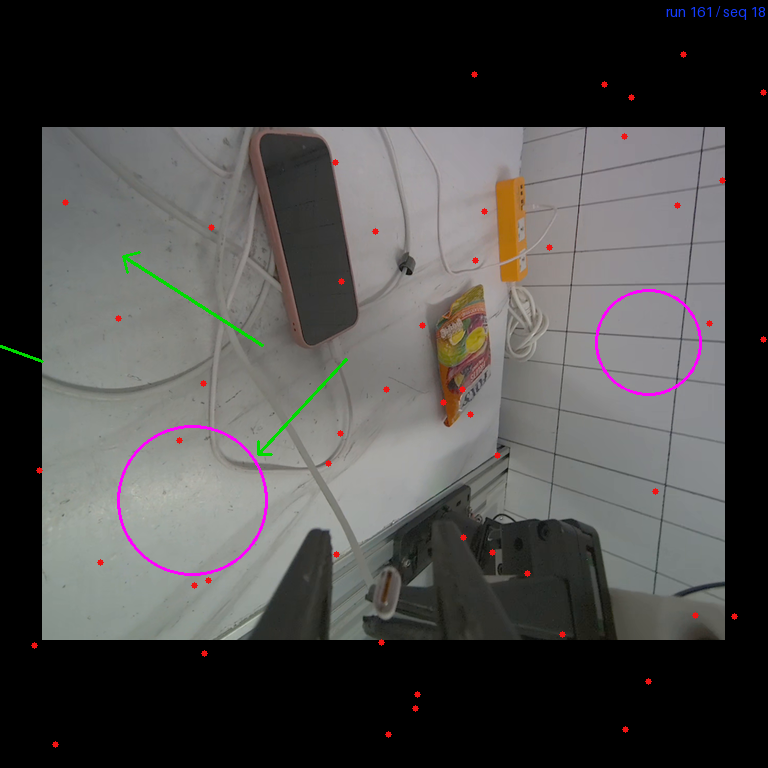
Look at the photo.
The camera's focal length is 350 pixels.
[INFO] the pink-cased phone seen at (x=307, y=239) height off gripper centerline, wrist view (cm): 3.0 up
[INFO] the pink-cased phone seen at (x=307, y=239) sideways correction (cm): 4.5 to the left
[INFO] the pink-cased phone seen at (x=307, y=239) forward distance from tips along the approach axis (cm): 21.4
